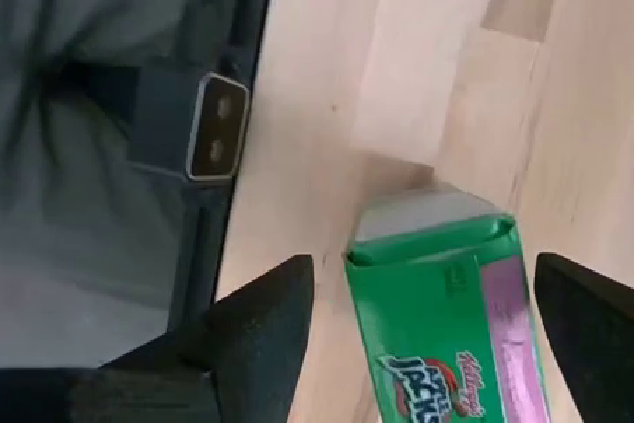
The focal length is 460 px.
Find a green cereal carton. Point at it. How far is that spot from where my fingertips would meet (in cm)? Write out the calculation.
Where the fingertips would meet: at (430, 272), depth ≈ 10.9 cm
Green cereal carton: at (435, 262), depth ≈ 10.5 cm
Forward = object depth - fingertip depth = 10.5 - 10.9 = -0.4 cm
Right of the fingertips ≈ 0.1 cm
Down from the fingertips ≈ -0.3 cm
Distance = sqrt(forward^2 + right^2 + down^2) = sqrt((-0.4)^2 + 0.1^2 + (-0.3)^2) = 0.5 cm
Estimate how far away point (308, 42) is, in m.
0.222
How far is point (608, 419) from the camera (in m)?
0.078
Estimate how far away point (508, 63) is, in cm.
22.1
